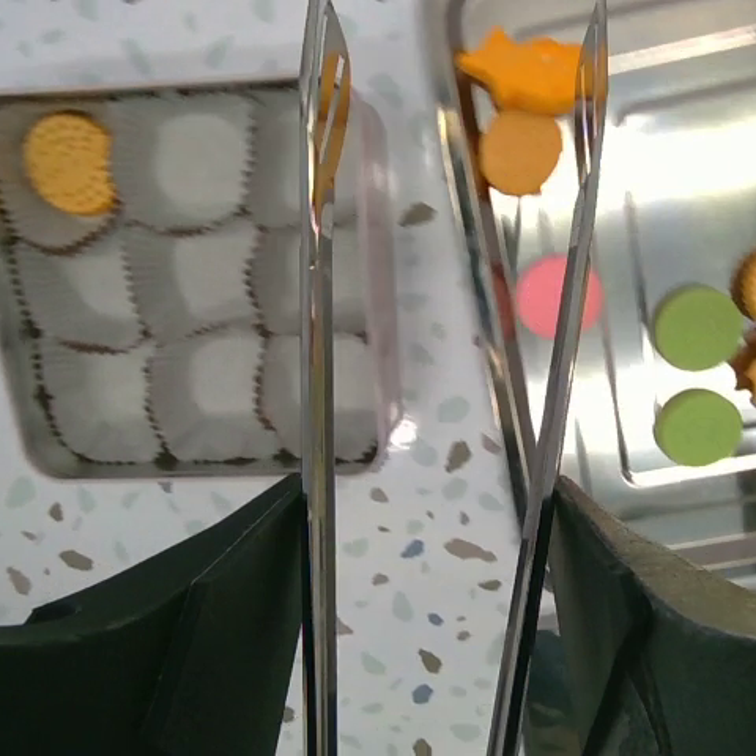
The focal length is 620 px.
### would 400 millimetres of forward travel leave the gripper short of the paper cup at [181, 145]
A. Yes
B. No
B

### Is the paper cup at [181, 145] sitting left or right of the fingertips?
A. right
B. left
B

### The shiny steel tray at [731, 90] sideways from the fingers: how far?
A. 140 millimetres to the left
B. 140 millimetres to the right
B

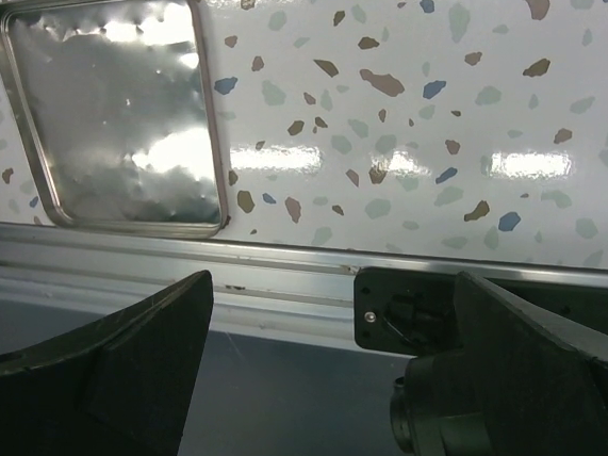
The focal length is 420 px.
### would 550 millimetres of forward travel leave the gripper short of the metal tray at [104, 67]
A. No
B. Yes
A

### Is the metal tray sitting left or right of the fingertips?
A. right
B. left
B

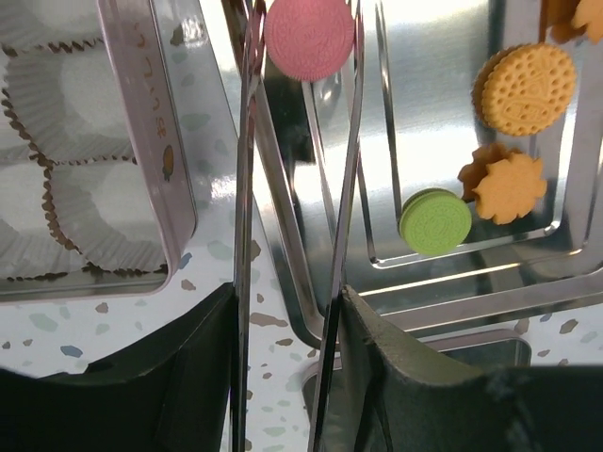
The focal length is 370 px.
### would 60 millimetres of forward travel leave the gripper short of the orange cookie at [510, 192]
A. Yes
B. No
A

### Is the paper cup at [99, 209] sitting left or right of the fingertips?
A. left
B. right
A

